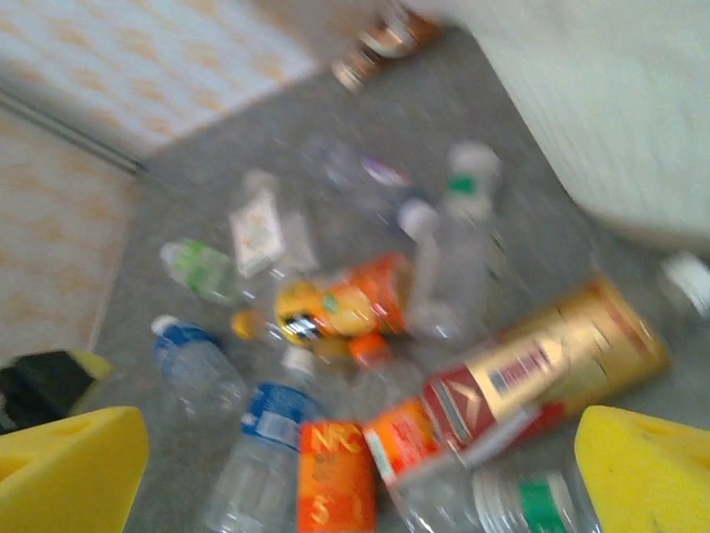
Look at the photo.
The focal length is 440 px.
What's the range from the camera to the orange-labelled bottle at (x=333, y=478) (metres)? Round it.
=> 0.32
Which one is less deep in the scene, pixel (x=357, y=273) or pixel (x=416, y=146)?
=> pixel (x=357, y=273)
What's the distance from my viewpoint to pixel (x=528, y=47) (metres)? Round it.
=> 0.16
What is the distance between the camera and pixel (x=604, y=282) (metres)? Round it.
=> 0.26
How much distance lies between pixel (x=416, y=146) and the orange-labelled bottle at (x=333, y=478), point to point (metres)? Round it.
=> 0.32
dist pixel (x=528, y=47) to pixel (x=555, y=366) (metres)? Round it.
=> 0.17
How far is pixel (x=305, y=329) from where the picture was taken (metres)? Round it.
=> 0.39
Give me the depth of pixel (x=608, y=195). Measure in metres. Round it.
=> 0.26
